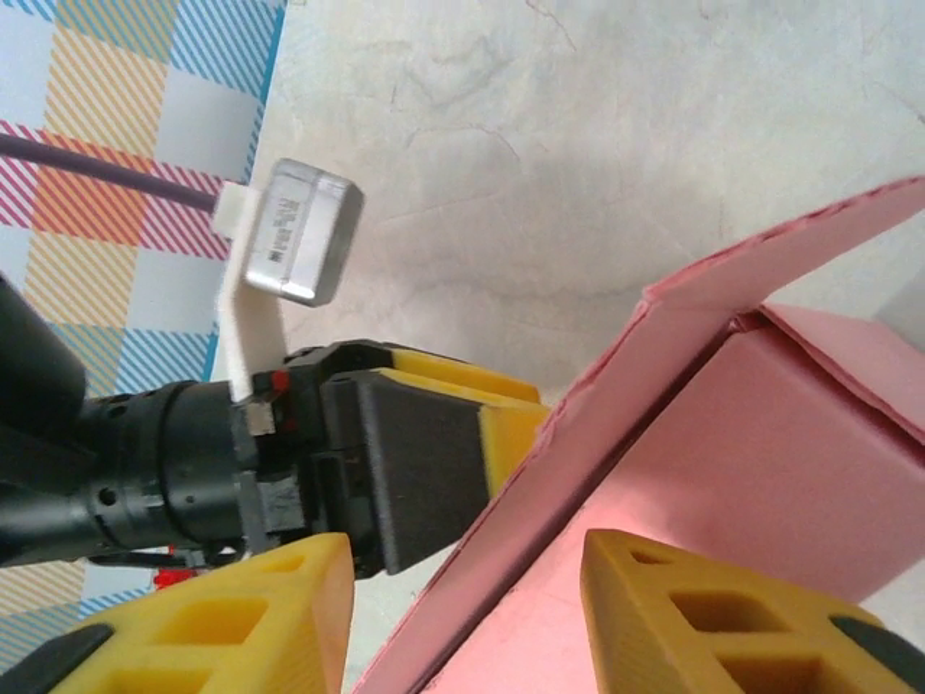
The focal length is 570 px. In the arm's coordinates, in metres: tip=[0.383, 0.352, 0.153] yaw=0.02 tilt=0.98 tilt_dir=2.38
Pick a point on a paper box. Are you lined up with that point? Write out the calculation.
Paper box: pixel (746, 433)
Where the gripper would land if lowered vertically: (770, 499)
Gap right in the image ≈ 0.034 m (measured parallel to the ground, though from here the point appears left of the landing spot)
Gap up in the image ≈ 0.020 m
Image right, in the arm's axes = (cos(yaw), sin(yaw)) = (cos(0.02), sin(0.02)) = (1.000, 0.020)
Image up, in the arm's axes = (-sin(yaw), cos(yaw)) = (-0.020, 1.000)
Move = gap right × image right + gap up × image up = 0.034 × (1.000, 0.020) + 0.020 × (-0.020, 1.000) = (0.034, 0.021) m
Goal = tip + move = (0.383, 0.352) + (0.034, 0.021) = (0.417, 0.373) m
Length of the move = √(0.034² + 0.021²) = 0.040 m
Lined up (within 0.02 m)? 0.040 ≥ 0.02, so no
